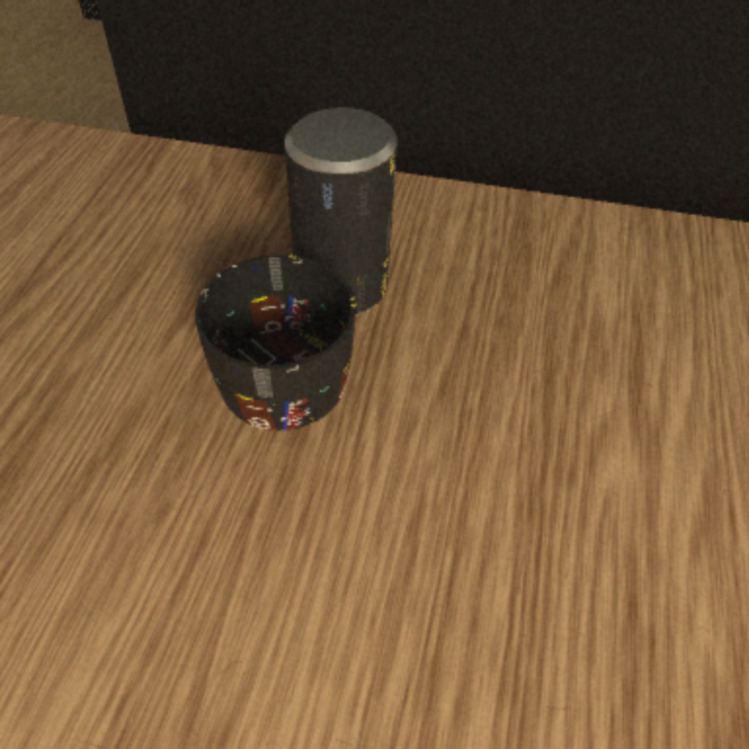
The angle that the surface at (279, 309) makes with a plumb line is 6°.
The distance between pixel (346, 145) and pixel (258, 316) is 123 mm.
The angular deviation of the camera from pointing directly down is 40°.
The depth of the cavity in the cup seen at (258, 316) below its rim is 60 mm.
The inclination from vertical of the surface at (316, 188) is 0°.
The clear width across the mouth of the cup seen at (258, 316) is 87 mm.
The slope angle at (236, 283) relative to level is 88°.
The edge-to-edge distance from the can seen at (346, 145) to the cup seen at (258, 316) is 14 mm.
